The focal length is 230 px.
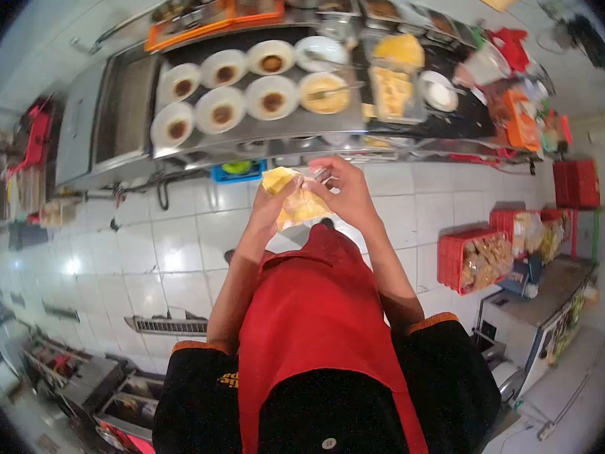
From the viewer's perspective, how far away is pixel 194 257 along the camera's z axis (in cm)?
155.9

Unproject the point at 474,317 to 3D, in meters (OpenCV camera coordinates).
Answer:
(1.833, 0.968, 1.861)

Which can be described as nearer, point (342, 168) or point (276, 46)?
point (342, 168)

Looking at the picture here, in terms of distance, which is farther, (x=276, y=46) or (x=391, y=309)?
(x=276, y=46)

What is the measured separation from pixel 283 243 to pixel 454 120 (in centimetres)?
112.0

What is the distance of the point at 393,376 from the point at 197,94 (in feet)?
3.273

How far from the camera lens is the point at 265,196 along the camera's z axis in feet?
1.354

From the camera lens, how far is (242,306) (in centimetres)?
42.1

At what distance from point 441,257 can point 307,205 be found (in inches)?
63.80

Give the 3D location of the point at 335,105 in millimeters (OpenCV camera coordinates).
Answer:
(100, -380, 654)

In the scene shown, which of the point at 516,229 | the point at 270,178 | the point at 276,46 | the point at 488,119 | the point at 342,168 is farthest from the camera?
the point at 516,229

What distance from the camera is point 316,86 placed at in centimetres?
67.0

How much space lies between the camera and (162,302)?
1526 mm

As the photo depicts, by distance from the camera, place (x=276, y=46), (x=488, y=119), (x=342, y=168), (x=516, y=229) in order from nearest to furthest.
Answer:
1. (x=342, y=168)
2. (x=276, y=46)
3. (x=488, y=119)
4. (x=516, y=229)

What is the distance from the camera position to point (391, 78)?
66.1 centimetres

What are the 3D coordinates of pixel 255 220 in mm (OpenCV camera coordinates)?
(-83, -11, 411)

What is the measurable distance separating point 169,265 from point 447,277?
6.929ft

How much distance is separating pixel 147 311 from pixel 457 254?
2442 mm

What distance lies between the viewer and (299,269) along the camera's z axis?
1.586 ft

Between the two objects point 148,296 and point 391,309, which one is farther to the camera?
point 148,296

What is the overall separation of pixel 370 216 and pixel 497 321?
2248mm

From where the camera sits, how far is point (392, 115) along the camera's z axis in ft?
2.204

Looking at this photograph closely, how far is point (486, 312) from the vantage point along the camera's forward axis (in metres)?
1.688
